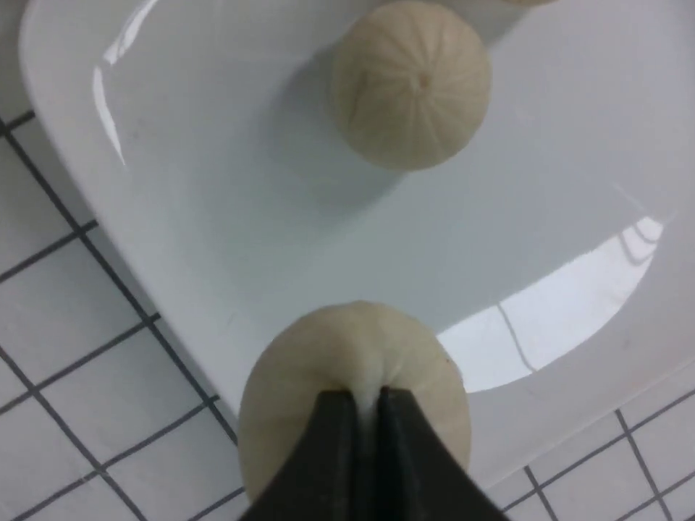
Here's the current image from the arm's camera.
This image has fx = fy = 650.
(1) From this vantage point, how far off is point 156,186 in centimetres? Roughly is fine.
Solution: 21 cm
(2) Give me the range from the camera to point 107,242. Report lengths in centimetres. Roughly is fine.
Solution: 22 cm
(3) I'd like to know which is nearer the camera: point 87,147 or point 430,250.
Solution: point 87,147
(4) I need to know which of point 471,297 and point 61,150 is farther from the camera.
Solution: point 471,297
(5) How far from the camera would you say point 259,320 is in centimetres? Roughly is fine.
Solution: 23 cm
